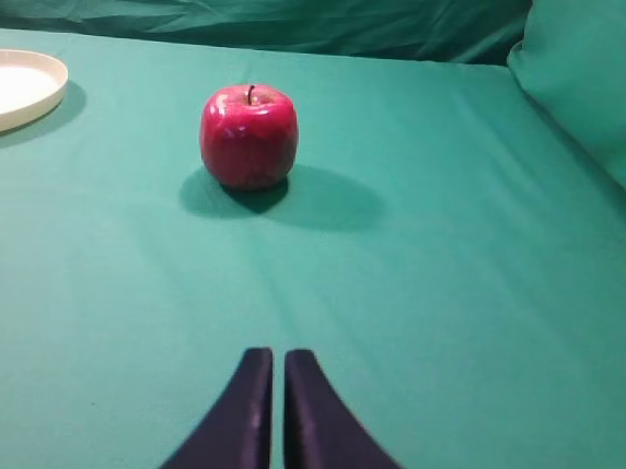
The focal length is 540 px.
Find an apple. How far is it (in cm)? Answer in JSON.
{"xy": [250, 119], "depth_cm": 37.5}
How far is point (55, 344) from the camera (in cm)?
29.5
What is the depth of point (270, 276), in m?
0.344
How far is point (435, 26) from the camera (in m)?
0.692
